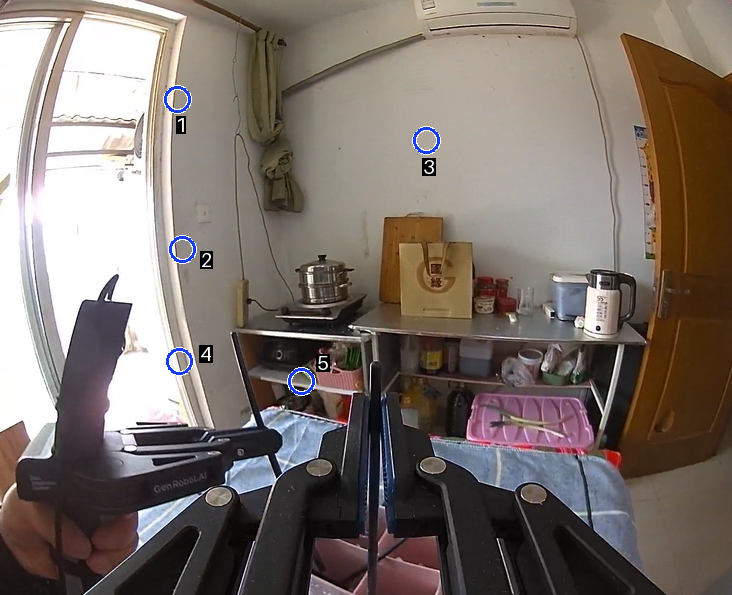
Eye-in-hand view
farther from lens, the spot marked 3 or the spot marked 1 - the spot marked 3
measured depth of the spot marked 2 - 1.25 m
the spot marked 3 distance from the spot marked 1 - 1.22 m
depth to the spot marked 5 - 1.47 m
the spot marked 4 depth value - 1.32 m
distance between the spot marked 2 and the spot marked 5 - 0.83 m
